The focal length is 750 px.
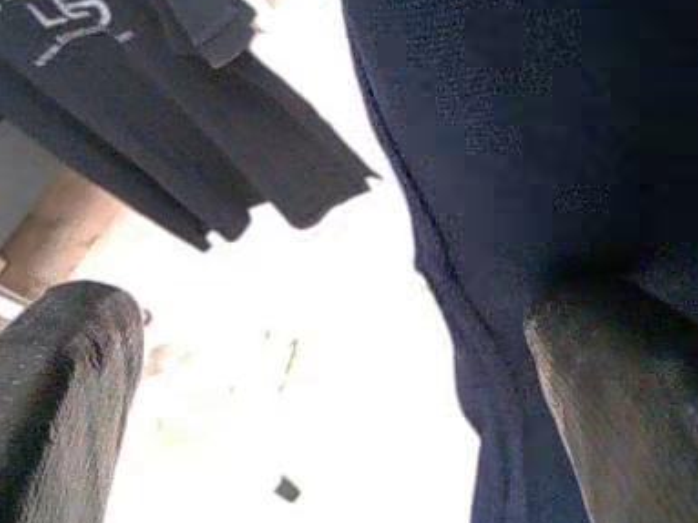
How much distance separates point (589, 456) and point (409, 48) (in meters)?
0.05

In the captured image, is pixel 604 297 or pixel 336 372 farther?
pixel 336 372

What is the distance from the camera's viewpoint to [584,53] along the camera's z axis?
0.260ft

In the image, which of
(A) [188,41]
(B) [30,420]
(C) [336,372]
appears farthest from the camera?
(C) [336,372]

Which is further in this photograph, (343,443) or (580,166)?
(343,443)

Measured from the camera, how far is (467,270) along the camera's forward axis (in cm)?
11.1

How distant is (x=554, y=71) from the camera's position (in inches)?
3.21

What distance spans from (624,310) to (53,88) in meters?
0.73

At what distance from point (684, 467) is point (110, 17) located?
0.66 m

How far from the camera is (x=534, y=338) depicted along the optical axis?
0.10m

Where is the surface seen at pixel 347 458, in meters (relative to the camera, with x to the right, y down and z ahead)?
(-0.003, 0.234, 0.874)

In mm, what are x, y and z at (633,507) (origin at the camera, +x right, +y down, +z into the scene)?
(29, 25, 76)

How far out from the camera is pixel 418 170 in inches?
3.99

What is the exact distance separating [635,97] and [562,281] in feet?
0.09

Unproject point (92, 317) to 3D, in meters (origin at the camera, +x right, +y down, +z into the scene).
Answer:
(-0.030, 0.007, 0.085)

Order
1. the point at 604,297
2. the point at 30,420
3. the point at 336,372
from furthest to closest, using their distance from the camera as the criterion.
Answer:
the point at 336,372
the point at 604,297
the point at 30,420

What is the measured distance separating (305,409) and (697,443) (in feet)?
2.88

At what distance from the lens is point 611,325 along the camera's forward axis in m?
0.08

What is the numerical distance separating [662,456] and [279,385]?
904 mm

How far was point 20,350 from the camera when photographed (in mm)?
72

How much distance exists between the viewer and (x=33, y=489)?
0.196 feet

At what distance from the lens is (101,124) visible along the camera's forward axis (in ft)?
2.46

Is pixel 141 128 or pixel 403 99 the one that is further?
pixel 141 128
